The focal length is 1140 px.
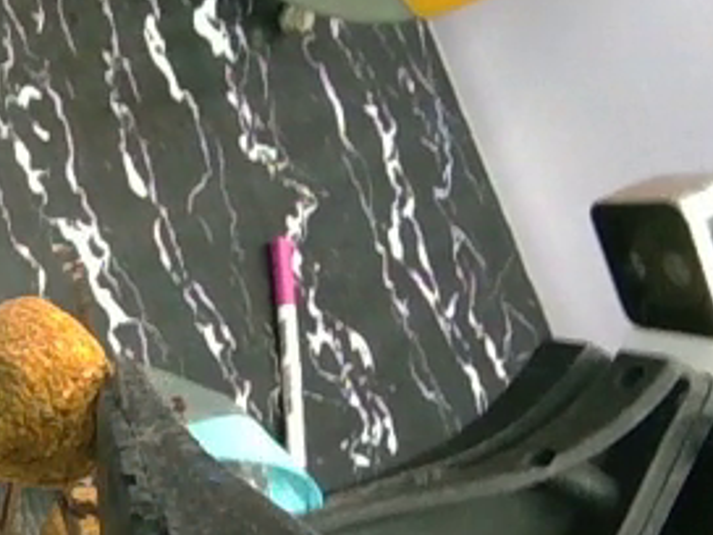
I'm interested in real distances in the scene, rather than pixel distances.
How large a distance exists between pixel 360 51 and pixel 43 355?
0.702 m

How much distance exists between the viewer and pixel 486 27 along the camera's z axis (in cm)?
91.6

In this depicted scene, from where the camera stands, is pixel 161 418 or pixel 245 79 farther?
pixel 245 79

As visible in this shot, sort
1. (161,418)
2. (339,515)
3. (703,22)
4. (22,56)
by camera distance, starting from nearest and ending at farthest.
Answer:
(161,418)
(339,515)
(22,56)
(703,22)

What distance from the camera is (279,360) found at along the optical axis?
67.6 centimetres

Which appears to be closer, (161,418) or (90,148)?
(161,418)

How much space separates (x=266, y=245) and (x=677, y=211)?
38.2 centimetres

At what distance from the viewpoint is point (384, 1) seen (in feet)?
2.268

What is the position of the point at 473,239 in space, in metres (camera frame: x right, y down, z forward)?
(0.077, -0.020, 0.864)

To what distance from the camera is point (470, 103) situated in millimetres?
910

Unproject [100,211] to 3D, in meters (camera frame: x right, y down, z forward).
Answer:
(-0.135, -0.030, 0.596)

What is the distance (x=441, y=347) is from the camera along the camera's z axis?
2.633ft

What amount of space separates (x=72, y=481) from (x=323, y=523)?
0.155 metres

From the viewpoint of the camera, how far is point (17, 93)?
568mm

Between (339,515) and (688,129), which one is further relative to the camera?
(688,129)

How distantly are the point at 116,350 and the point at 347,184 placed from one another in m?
0.245

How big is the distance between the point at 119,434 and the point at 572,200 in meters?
0.831

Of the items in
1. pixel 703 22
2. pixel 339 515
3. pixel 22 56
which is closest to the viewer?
pixel 339 515

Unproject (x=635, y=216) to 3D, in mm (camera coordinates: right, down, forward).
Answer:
(75, -15, 350)

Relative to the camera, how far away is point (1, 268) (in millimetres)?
535

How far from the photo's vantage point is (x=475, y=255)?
2.831 ft

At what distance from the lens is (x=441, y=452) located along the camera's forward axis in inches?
12.72

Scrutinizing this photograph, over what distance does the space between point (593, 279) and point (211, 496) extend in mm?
847
